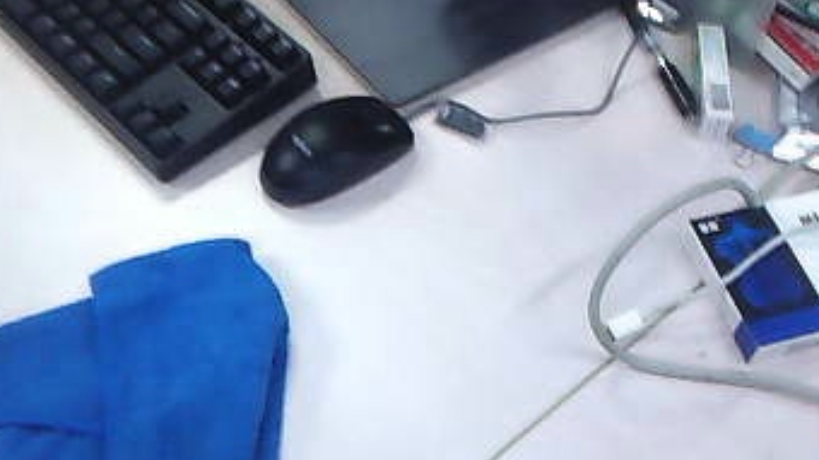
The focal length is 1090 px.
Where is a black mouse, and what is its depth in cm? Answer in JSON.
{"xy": [331, 145], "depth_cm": 72.4}
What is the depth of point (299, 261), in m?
0.71
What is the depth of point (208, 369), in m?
0.62
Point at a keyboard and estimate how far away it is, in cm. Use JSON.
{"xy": [150, 39], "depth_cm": 77.2}
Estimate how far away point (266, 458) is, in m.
0.61
